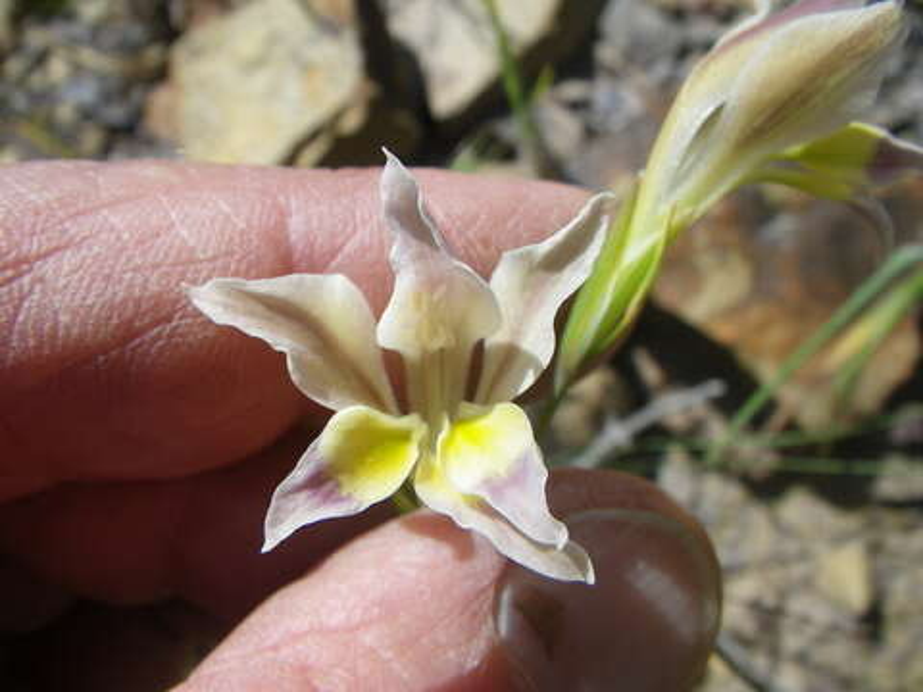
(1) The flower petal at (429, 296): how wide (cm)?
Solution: about 0.9 centimeters
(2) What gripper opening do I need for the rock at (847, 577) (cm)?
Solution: about 1.2 centimeters
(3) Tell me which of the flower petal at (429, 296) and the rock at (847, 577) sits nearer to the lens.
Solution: the flower petal
